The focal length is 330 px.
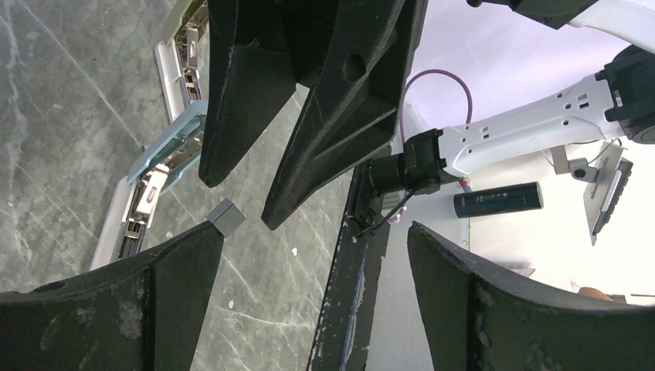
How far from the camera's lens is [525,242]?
1.702 meters

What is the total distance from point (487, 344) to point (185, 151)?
228 millimetres

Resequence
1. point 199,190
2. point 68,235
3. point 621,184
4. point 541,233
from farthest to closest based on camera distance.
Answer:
point 541,233 → point 621,184 → point 199,190 → point 68,235

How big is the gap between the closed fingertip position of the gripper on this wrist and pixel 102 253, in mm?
196

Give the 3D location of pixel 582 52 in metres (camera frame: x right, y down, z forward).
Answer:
(0.480, -0.253, 0.620)

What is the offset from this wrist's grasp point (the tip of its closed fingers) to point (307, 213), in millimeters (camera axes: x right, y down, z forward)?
(-19, 18, 302)

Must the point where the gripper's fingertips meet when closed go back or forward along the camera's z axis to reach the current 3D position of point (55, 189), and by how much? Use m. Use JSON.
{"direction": "forward", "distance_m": 0.093}

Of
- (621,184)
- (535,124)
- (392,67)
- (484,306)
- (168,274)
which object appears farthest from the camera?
(621,184)

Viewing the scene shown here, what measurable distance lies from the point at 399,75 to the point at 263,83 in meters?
0.067

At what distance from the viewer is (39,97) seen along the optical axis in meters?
0.244

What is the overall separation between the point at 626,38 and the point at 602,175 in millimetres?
640

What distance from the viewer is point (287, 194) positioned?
0.143 meters

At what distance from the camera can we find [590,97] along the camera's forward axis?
353 millimetres

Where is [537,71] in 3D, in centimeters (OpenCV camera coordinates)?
(42.8, -23.6, 67.2)

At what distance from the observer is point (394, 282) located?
59.2cm

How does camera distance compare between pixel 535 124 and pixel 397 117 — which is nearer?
pixel 397 117

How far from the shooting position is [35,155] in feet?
0.776

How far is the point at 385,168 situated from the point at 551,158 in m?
0.548

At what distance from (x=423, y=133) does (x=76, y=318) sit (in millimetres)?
491

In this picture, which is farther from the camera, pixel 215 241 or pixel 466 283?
pixel 215 241

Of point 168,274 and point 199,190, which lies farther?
point 199,190

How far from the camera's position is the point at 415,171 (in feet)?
1.640

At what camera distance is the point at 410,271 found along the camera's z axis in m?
0.645

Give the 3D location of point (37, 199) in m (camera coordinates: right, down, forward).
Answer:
(-0.204, 0.008, 0.233)

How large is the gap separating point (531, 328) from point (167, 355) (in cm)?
9.7

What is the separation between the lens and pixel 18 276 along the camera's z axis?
0.716 feet

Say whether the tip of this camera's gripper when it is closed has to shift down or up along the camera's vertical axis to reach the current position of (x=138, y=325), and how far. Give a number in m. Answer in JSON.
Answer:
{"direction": "down", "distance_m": 0.017}
